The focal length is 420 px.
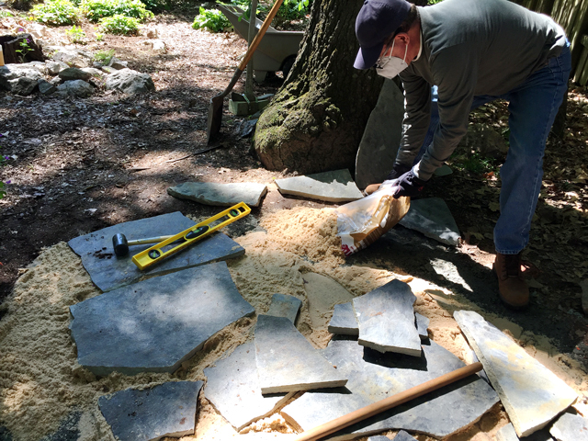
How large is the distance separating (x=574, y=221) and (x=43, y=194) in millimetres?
4155

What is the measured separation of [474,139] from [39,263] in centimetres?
393

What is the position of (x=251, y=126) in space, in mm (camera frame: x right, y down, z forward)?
(-435, -958, 4312)

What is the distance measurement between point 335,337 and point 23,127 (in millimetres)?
4021

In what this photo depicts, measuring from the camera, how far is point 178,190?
10.7ft

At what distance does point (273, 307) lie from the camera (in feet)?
7.28

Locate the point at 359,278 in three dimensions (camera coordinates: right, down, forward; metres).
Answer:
(0.39, 0.35, 2.55)

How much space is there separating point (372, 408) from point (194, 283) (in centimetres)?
120

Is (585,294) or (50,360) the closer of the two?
(50,360)

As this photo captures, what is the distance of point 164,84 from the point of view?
585 centimetres

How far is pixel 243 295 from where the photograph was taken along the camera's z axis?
7.73ft

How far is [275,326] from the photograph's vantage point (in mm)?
2043

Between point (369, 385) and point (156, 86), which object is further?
point (156, 86)

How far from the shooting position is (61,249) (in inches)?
105

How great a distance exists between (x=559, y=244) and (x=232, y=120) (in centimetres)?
331

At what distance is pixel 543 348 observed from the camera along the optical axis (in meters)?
2.19

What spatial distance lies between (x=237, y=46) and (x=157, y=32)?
1.84 metres

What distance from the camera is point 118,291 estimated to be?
231 centimetres

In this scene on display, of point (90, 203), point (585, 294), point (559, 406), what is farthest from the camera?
point (90, 203)

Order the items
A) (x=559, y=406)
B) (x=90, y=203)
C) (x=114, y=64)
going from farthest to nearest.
(x=114, y=64)
(x=90, y=203)
(x=559, y=406)

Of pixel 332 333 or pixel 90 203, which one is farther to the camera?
pixel 90 203

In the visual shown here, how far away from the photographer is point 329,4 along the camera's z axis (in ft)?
11.2

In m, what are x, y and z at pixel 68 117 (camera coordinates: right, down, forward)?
(-2.45, -1.12, 4.61)
